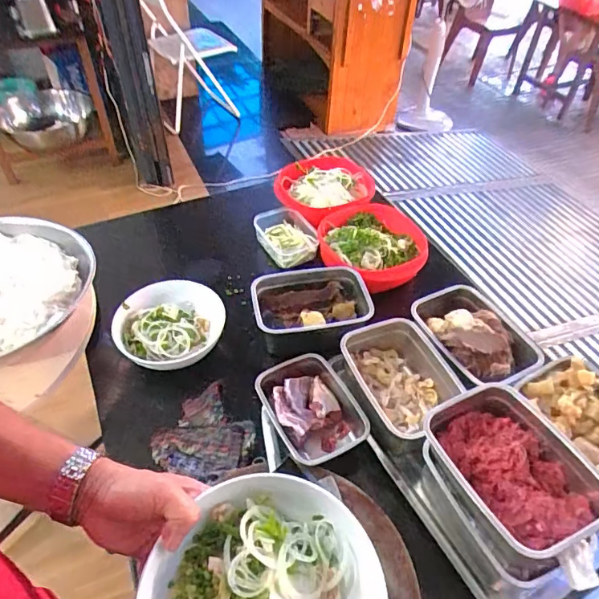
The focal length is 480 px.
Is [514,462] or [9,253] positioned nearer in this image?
[514,462]

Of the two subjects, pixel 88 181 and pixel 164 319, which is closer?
pixel 164 319

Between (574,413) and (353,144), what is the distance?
1.947 meters

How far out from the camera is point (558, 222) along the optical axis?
2488 mm

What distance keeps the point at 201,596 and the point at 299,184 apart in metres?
0.860

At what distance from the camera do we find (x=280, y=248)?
1041mm

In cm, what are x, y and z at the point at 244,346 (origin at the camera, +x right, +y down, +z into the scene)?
(-10.5, 9.0, 91.5)

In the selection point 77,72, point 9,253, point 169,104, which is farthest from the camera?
point 169,104

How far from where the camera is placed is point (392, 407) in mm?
790

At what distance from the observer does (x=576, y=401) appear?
72.6cm

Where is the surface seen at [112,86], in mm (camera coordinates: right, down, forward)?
(-778, -885, 1992)

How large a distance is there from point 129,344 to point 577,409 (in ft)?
2.373

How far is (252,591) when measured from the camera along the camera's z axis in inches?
15.19

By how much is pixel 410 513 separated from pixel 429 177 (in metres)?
2.157

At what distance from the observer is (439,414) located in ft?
2.245

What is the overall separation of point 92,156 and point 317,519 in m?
2.019

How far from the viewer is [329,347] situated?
2.836 feet

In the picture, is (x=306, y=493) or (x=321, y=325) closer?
(x=306, y=493)

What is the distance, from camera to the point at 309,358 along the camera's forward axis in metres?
0.823

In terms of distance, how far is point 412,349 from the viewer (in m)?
0.859

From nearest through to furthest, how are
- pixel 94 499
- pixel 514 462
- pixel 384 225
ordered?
pixel 94 499, pixel 514 462, pixel 384 225

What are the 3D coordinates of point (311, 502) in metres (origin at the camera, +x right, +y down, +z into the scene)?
(0.011, 0.185, 0.437)

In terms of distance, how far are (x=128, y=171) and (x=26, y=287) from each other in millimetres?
1480
